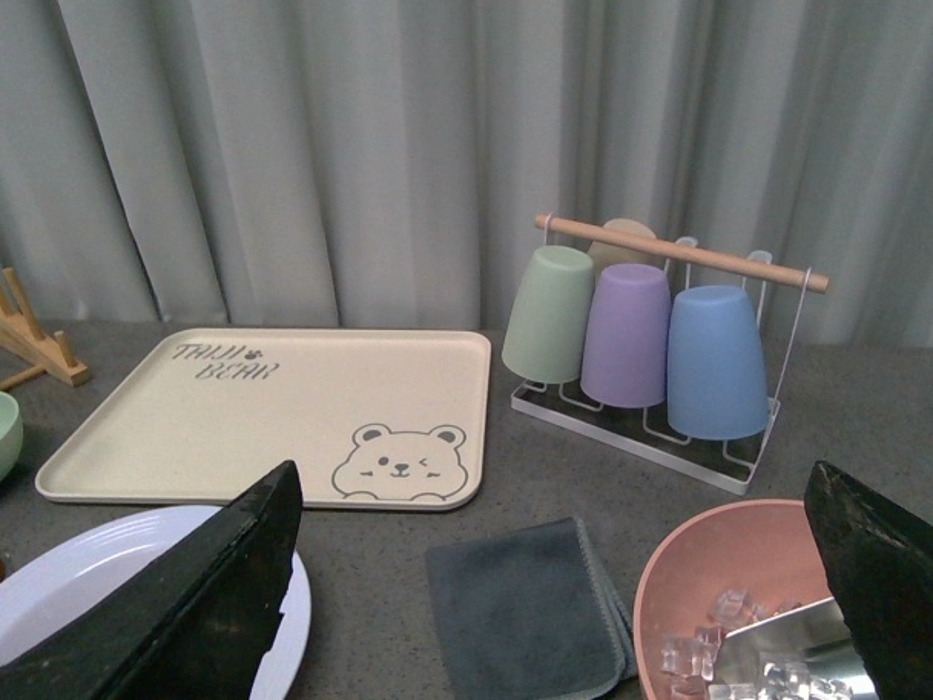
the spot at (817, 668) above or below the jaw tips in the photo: below
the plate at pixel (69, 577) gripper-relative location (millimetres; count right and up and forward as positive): (-293, -274, +196)
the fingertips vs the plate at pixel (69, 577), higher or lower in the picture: higher
